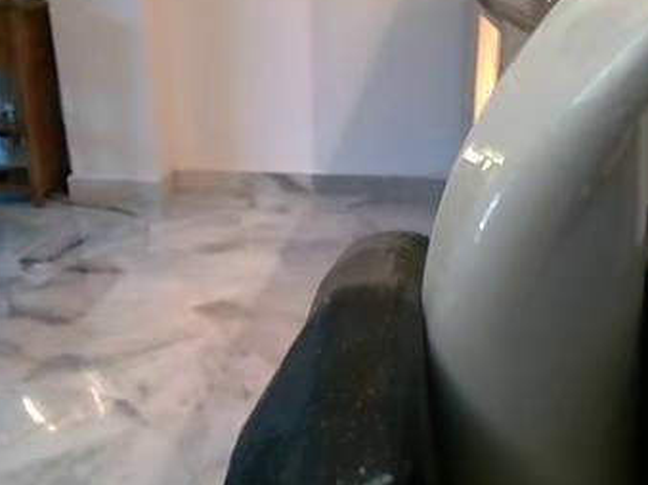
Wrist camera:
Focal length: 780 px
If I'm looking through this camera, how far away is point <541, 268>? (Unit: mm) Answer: Around 61 millimeters.
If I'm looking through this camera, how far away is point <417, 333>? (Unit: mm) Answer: Around 70 millimeters.
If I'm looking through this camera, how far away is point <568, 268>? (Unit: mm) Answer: Around 61 millimeters.
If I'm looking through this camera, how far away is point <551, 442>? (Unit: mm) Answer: Around 66 millimeters.
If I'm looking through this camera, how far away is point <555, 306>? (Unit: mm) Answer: Around 62 millimeters.
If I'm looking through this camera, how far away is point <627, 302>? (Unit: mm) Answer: Around 63 millimeters.
